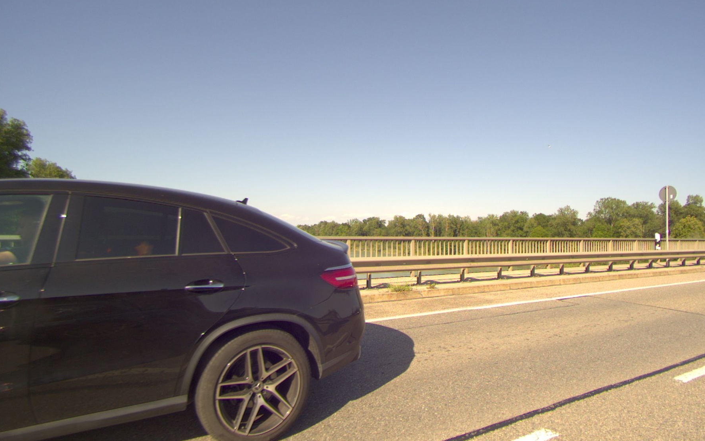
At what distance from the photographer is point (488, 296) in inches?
312

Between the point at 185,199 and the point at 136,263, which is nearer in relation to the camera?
the point at 136,263

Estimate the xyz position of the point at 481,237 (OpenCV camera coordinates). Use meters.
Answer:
(3.77, 0.47, 11.36)

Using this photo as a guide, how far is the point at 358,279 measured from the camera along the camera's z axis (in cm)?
312

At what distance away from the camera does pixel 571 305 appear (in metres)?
7.26

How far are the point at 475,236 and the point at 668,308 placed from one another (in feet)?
15.6

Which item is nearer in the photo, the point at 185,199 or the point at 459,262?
the point at 185,199

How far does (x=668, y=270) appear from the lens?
13.1 metres

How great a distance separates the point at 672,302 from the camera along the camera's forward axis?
7.72 meters

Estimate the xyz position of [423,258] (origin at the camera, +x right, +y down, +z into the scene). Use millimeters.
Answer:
(1541, 800, 8430)

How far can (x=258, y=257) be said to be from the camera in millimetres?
2685

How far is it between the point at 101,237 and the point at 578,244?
1490 cm

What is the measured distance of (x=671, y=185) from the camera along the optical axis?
14.4 metres

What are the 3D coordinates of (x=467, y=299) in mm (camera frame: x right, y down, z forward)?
(2283, 1505, 7651)

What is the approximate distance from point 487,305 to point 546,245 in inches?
270

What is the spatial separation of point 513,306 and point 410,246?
10.9 ft

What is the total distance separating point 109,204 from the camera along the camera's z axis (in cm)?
238

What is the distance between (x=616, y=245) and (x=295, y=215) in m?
16.1

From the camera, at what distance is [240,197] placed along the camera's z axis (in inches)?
119

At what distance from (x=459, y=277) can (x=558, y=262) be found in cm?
405

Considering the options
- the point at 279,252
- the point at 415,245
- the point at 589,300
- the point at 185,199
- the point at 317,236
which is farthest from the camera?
the point at 415,245

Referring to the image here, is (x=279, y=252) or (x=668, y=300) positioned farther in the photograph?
(x=668, y=300)

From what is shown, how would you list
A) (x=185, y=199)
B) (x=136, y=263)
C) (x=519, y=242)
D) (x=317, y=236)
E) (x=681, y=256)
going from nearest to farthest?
1. (x=136, y=263)
2. (x=185, y=199)
3. (x=317, y=236)
4. (x=519, y=242)
5. (x=681, y=256)
